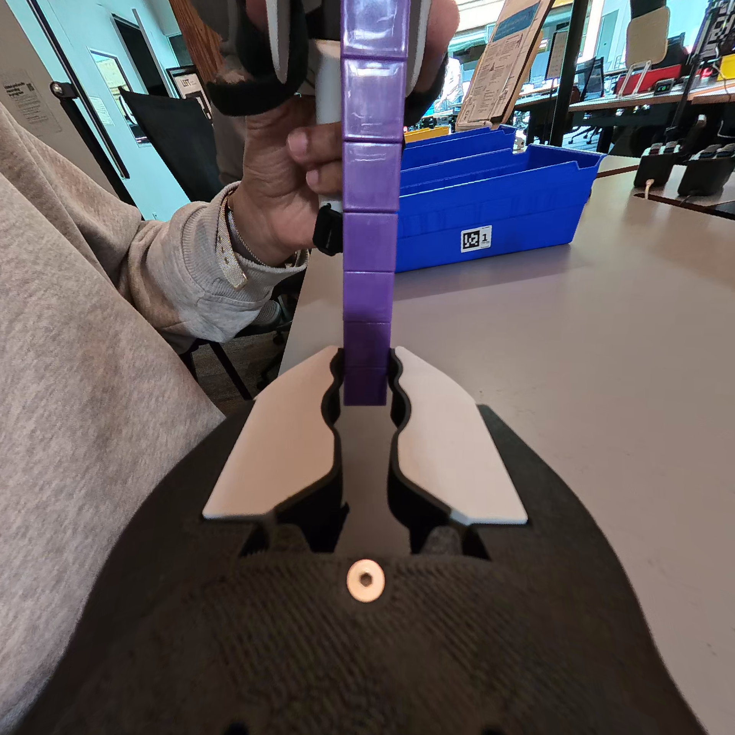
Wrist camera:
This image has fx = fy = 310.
does the spot at pixel <665, 332> sit further than 500 mm away from the lens no
does the spot at pixel <120, 14> sit further than 7000 mm away from the lens no
does the spot at pixel <491, 402> sit further than 500 mm away from the lens no
does the spot at pixel <686, 607> sit further than 300 mm away from the lens no
does the spot at pixel <677, 590> sit further than 300 mm away from the lens no
does the spot at pixel <352, 427> sit further than 600 mm away from the lens no
What is the Euclidean distance between the spot at pixel <677, 590> and the spot at pixel <120, 14> (mm)? about 6355 mm
